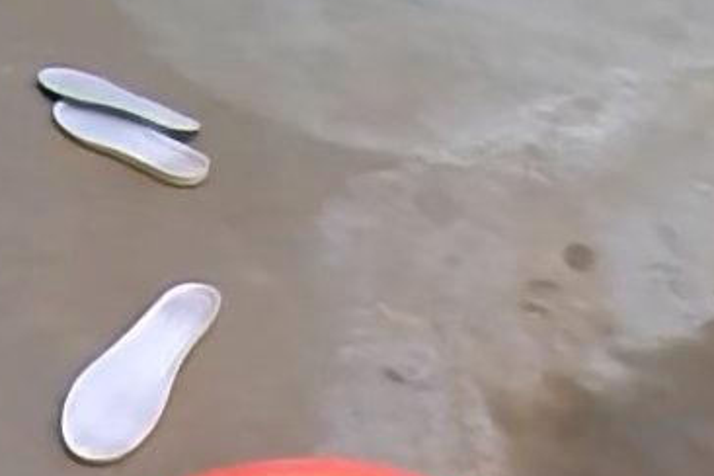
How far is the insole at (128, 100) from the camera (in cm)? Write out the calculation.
Edges: (37, 75), (199, 124)
Real span ≈ 21.0 cm
Span in the image = √((199 − 37)² + (124 − 75)²) = 169 px
Focal length ≈ 1120 px
Distance from the camera = focal length × real span ÷ span in the image = 1120 × 21.0 ÷ 169 = 139.2 cm
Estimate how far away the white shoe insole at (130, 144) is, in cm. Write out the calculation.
Edges: (51, 106), (207, 177)
Real span ≈ 20.1 cm
Span in the image = √((207 − 51)² + (177 − 106)²) = 171 px
Distance from the camera = focal length × real span ÷ span in the image = 1120 × 20.1 ÷ 171 = 131.6 cm
